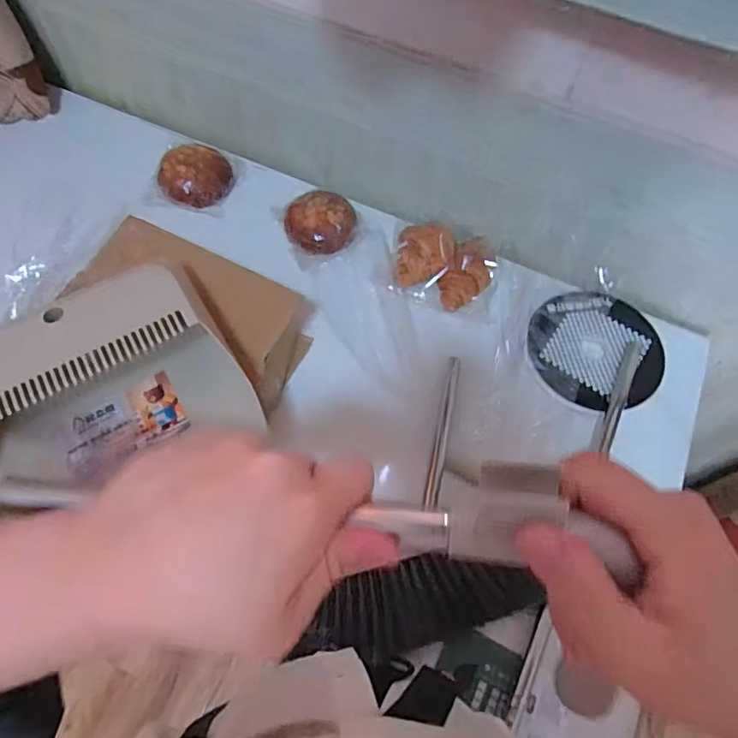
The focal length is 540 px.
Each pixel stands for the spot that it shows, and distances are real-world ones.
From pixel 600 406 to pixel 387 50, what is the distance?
50.5cm

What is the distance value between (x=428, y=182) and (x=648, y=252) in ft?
0.989

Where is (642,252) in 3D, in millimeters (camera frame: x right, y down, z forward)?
(342, -146, 669)

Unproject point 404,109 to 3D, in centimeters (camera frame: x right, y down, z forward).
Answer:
(4.6, -33.5, 69.0)

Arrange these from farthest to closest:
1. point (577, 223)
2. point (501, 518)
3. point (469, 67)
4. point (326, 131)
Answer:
1. point (326, 131)
2. point (577, 223)
3. point (469, 67)
4. point (501, 518)

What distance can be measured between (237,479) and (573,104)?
57.0 centimetres

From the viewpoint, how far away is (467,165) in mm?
706

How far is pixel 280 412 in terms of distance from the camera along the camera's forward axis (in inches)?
26.00

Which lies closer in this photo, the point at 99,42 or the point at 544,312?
the point at 544,312

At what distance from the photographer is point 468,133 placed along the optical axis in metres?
0.673

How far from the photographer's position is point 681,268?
2.192 ft

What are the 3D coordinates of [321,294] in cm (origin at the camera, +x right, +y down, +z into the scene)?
(-6.6, -10.4, 74.7)

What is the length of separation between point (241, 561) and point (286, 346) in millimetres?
488

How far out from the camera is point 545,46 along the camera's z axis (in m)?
0.552

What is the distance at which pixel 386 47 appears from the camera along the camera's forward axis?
2.093 ft

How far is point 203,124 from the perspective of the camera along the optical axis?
88.1 centimetres

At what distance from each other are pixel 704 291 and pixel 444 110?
1.330ft

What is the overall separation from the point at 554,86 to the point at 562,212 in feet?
0.524

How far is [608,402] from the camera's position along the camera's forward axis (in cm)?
67.1

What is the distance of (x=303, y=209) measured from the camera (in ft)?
2.461

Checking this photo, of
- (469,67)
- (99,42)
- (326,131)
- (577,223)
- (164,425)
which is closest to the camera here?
(164,425)

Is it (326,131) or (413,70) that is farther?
(326,131)

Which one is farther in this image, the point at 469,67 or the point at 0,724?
the point at 469,67
